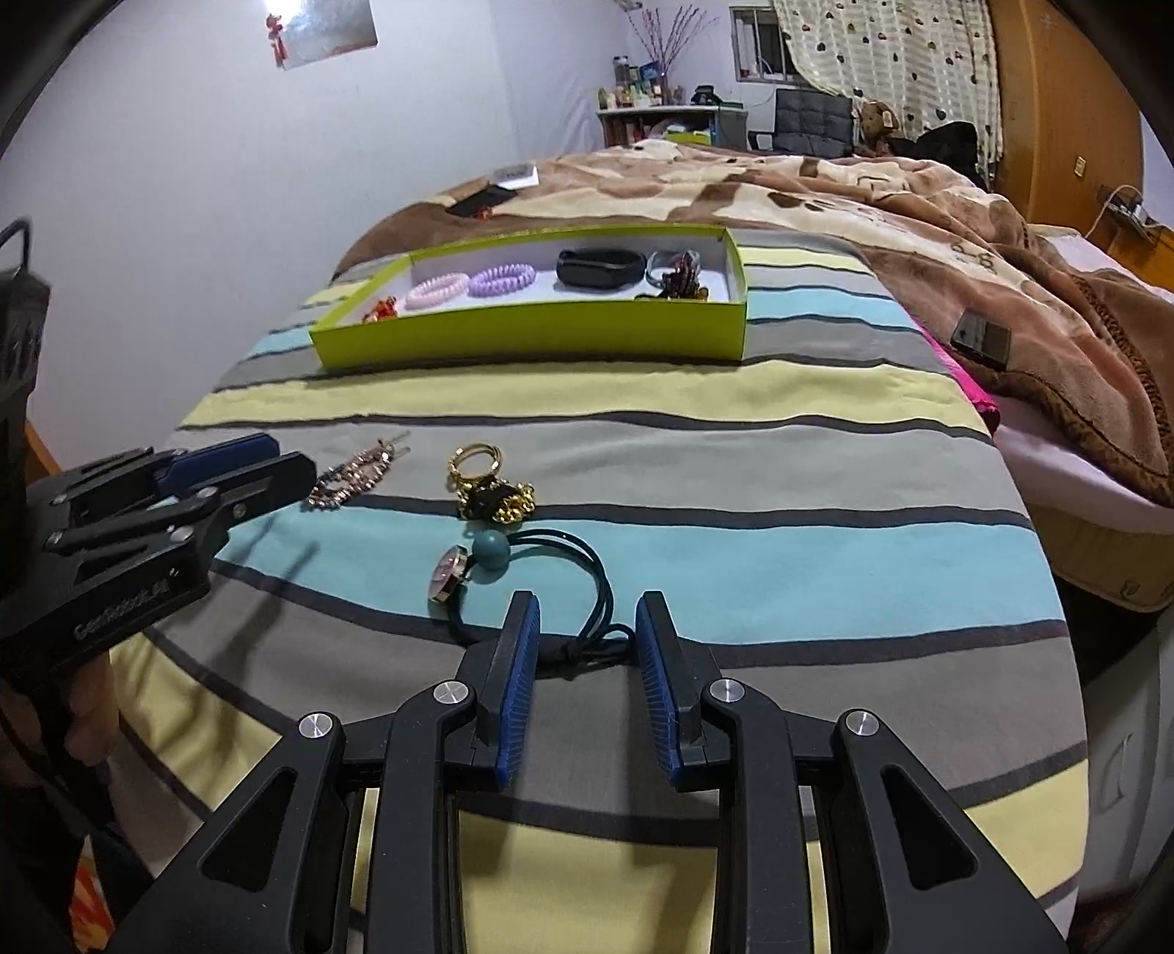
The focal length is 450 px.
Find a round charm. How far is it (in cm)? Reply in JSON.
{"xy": [450, 571], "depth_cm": 13.8}
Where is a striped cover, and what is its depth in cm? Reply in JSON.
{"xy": [825, 514], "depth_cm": 14.4}
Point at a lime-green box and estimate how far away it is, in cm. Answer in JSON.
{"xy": [548, 319], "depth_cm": 21.8}
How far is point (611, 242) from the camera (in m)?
0.313
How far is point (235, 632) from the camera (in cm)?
13.6
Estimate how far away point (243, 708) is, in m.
0.112
